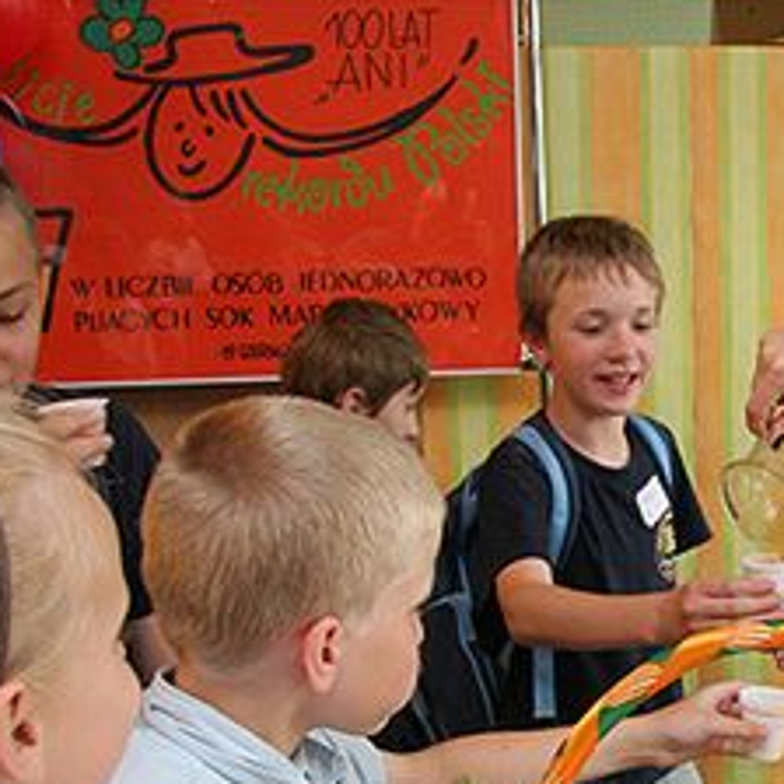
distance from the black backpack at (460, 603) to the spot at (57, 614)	1.25 m
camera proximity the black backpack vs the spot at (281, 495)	the spot at (281, 495)
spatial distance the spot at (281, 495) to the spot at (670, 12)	1.68 m
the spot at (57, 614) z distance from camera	1.24 m
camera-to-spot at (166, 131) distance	2.80 m
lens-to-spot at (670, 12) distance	3.02 m
